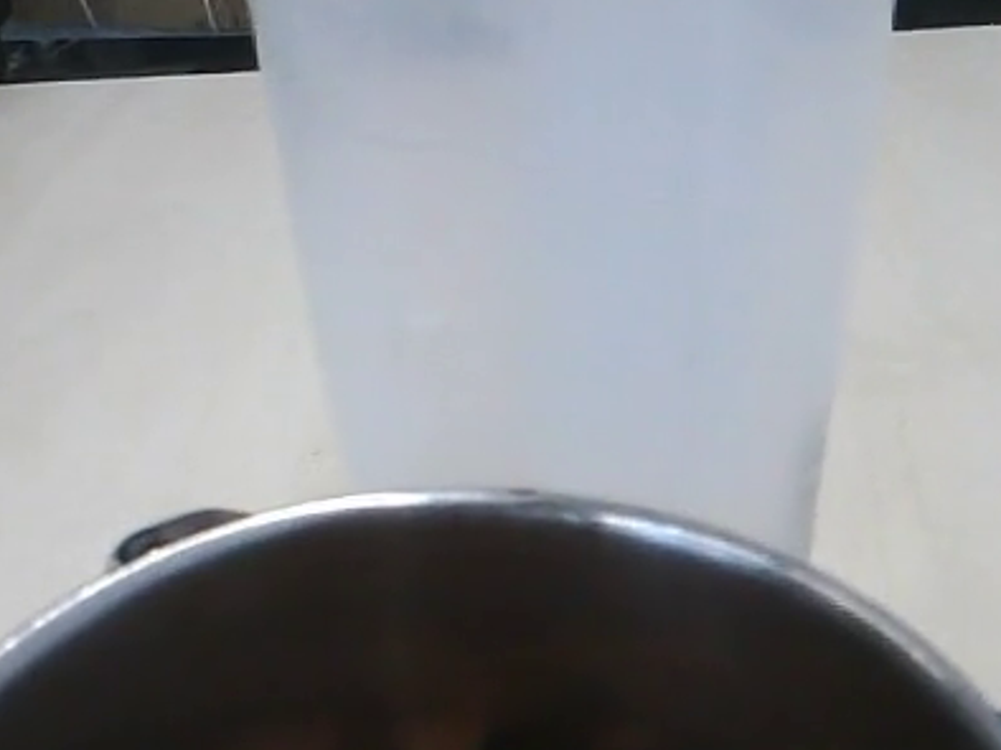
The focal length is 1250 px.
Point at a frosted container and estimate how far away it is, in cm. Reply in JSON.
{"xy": [575, 181], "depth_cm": 13.3}
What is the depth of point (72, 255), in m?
0.379
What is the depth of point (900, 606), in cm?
22.3
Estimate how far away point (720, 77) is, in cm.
12.7
